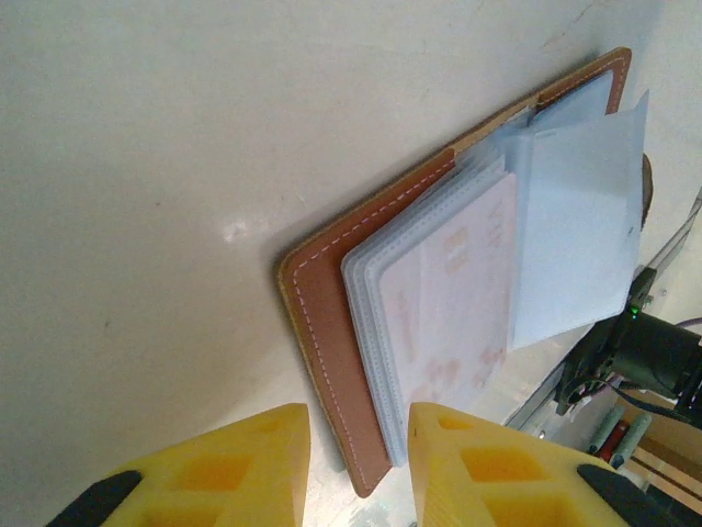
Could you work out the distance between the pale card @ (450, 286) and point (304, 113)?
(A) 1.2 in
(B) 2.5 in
(B) 2.5 in
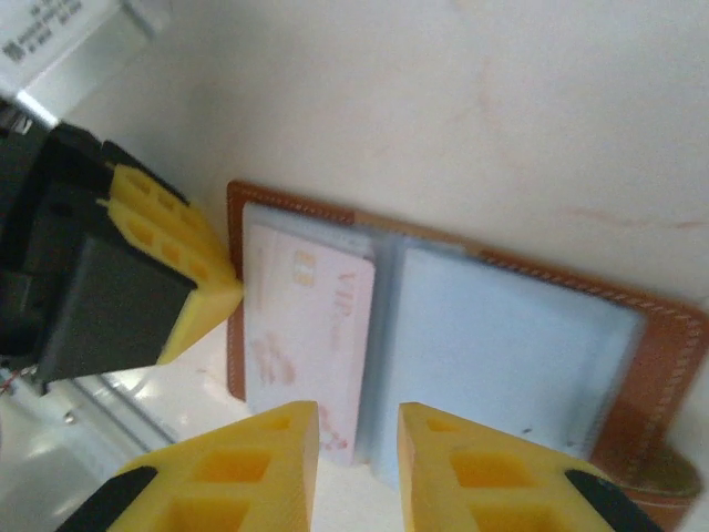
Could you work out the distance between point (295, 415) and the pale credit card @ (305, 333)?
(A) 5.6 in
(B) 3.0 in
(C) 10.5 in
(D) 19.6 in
(B) 3.0 in
